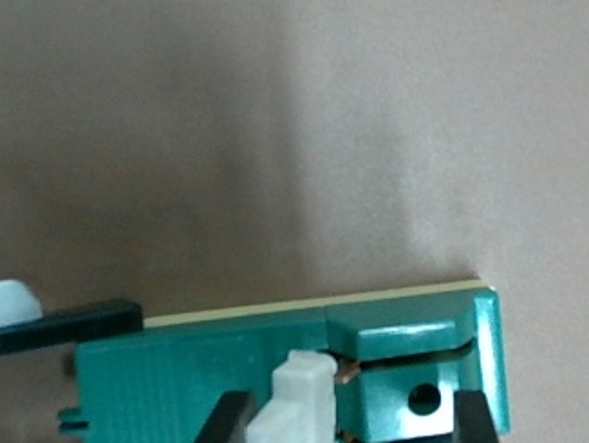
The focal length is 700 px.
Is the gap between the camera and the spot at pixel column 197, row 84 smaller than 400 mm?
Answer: yes
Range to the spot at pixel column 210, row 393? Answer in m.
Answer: 0.195 m
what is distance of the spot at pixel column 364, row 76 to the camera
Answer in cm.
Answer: 21.8 cm
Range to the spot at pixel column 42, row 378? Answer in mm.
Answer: 223 mm
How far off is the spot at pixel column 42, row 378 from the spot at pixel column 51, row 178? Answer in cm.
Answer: 6.0 cm
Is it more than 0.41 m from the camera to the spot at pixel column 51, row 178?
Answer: no
